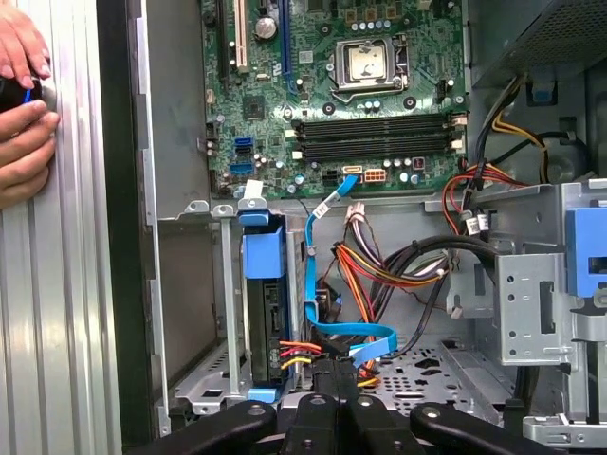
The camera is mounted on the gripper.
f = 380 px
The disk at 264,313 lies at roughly 230mm from the camera.
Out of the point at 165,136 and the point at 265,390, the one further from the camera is the point at 165,136.
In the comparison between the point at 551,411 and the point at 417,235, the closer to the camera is the point at 551,411.
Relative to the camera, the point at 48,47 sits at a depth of 409mm.
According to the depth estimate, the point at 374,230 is 368mm from the camera.
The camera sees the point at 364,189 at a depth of 358mm.
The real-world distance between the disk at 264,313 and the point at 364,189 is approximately 178mm.
